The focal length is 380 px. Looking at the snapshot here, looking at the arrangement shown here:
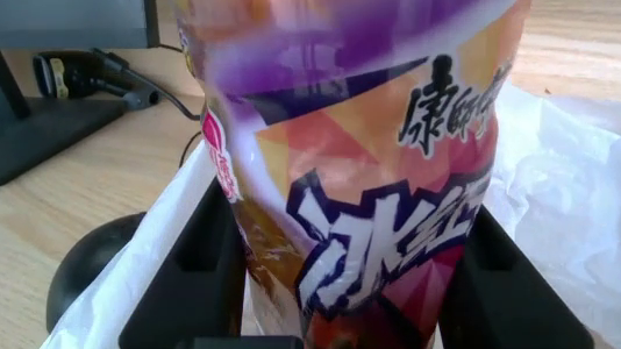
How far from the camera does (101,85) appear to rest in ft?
1.635

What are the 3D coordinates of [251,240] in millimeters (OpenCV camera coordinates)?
(-12, 14, 81)

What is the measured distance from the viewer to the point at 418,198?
6.6cm

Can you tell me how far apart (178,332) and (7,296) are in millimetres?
222

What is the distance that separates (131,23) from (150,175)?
125 mm

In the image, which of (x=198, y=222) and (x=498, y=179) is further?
(x=498, y=179)

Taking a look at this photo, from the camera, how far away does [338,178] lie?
6.2 cm

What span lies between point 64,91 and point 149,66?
0.120 metres

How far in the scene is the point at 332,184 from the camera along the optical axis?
0.063 meters

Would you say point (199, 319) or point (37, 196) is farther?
point (37, 196)

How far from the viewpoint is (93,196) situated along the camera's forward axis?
0.312m

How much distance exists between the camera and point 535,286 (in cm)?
7.6

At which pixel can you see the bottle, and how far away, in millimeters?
(364, 161), 61 millimeters

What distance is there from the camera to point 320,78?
0.055 m

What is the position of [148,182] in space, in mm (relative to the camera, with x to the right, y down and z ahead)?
(-139, 6, 325)

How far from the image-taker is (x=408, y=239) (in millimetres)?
70

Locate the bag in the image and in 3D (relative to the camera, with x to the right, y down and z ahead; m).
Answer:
(604, 219), at (0.142, 0.022, 0.185)

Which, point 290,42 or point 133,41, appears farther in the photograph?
point 133,41

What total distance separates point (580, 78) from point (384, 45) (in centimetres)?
35.3
